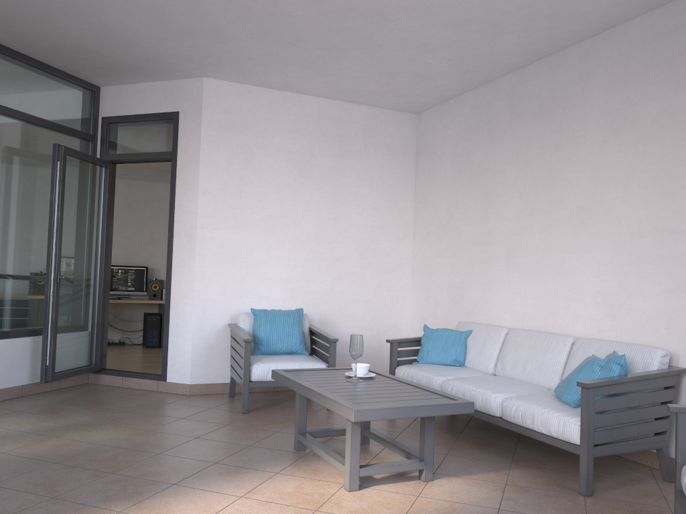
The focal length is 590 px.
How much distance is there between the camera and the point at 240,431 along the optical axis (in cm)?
418

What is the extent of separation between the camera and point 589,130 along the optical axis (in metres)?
4.25

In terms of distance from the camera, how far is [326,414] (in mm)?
4785

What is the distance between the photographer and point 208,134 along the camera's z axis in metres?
5.45

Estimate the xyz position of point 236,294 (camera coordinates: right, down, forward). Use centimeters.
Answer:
(-99, 35, 554)

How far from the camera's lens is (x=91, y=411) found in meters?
4.61

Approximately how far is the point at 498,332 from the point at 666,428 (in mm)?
1522

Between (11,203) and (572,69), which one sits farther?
(11,203)

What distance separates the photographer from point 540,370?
4154 millimetres

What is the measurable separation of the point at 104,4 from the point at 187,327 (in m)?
2.72

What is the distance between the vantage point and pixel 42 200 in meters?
5.27

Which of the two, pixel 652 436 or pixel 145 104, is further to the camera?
pixel 145 104

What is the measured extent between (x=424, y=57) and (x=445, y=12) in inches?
32.3

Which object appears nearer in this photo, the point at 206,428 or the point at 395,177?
the point at 206,428

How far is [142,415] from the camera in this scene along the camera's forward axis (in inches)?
178

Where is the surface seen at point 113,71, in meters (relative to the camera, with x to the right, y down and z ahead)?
(-2.08, -1.68, 5.39)

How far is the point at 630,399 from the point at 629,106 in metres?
1.95

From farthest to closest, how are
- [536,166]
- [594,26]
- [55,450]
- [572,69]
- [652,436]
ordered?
[536,166], [572,69], [594,26], [55,450], [652,436]

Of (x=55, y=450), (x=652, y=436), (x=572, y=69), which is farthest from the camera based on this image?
(x=572, y=69)

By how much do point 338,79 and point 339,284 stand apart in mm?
1972

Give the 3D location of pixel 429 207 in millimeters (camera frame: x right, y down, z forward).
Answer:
(884, -506, 6104)

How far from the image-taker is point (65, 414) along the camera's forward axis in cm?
447

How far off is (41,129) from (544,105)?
14.0ft
